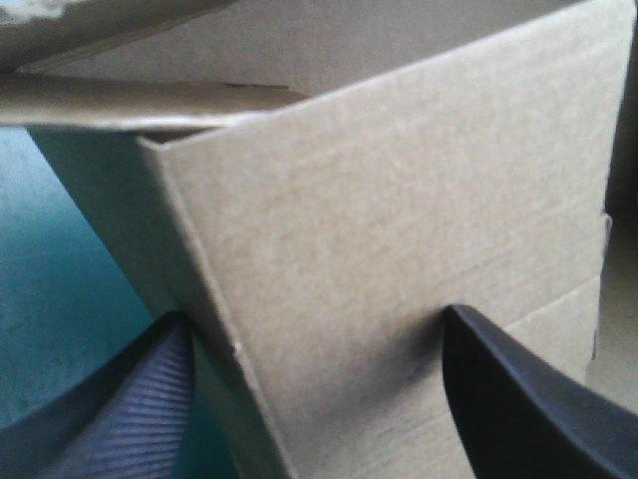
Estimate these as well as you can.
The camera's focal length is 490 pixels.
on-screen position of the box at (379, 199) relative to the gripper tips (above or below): above
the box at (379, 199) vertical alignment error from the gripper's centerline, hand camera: 4.1 cm up
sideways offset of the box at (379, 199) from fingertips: 1.1 cm right
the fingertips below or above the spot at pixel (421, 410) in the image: above
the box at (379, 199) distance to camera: 9.6 cm
